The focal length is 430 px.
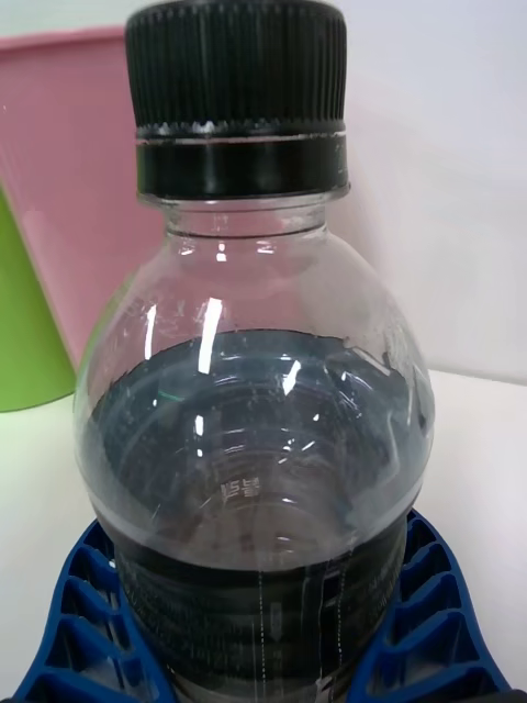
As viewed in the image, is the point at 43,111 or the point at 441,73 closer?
the point at 43,111

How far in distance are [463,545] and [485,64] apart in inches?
9.91

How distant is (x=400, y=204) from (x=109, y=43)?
7.98 inches

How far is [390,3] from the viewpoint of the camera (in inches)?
9.23

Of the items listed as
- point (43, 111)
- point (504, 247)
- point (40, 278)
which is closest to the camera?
point (43, 111)

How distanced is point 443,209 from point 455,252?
1.16 inches

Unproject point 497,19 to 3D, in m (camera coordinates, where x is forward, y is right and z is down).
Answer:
(0.220, 0.123, -0.172)

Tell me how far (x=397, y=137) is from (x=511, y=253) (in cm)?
10.1

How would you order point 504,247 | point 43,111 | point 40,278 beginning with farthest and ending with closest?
point 504,247, point 40,278, point 43,111

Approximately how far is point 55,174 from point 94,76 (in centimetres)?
4.1

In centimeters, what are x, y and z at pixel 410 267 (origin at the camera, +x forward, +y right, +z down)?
(30.1, 10.6, -6.1)

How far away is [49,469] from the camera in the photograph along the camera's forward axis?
0.278 meters

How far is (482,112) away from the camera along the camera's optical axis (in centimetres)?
24.1

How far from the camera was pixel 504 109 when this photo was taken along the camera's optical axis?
0.236 meters

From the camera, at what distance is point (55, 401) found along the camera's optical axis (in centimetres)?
34.3

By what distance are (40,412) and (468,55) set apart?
36.4 cm

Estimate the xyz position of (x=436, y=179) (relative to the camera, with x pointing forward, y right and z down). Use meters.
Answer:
(0.267, 0.111, -0.109)

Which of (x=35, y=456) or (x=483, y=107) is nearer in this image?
(x=483, y=107)

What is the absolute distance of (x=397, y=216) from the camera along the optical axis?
0.288 meters

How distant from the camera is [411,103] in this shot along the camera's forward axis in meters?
0.253

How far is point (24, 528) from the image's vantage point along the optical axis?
23.9 cm

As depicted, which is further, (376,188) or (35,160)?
(376,188)

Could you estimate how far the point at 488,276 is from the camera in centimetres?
28.3
